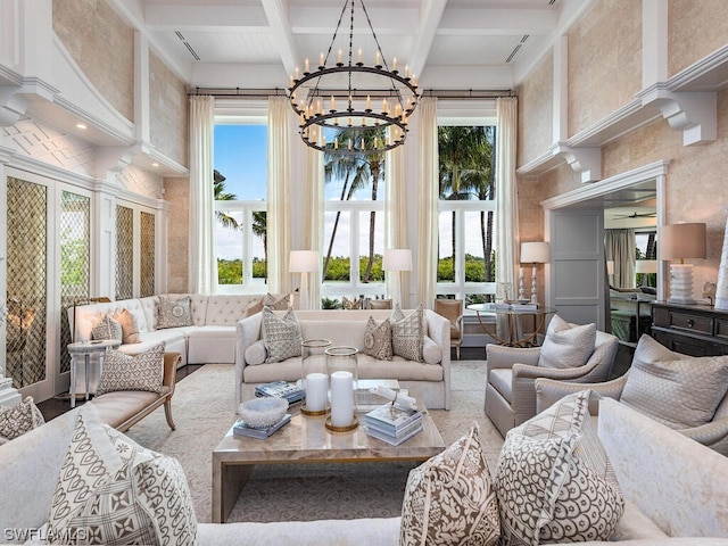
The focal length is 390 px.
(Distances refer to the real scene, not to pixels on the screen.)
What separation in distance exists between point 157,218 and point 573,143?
19.9 ft

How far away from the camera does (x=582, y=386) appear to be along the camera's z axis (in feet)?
7.63

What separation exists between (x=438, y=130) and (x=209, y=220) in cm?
412

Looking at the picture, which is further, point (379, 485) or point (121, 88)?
point (121, 88)

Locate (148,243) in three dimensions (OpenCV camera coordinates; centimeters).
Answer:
(-333, -45, 607)

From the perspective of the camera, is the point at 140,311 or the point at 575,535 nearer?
the point at 575,535

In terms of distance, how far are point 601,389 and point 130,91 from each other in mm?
5865

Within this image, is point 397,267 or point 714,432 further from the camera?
point 397,267

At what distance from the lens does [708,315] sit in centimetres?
288

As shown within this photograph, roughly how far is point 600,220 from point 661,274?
2.67 m

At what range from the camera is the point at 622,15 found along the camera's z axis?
3906mm

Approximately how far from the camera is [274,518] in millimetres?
2068

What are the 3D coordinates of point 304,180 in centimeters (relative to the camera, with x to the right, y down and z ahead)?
(-96, -149, 632)

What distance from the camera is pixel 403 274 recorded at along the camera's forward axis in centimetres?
627

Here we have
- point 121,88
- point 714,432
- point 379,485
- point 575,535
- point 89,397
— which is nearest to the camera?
point 575,535

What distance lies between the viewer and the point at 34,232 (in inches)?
154

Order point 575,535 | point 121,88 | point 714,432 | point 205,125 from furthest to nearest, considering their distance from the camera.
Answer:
point 205,125 > point 121,88 > point 714,432 > point 575,535

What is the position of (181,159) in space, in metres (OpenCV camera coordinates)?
(-2.90, -1.80, 6.23)

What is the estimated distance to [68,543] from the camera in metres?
0.85

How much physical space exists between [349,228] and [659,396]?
206 inches

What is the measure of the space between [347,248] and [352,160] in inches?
58.3

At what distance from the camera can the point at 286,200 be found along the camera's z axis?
6.26 metres

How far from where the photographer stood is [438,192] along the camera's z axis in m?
6.48
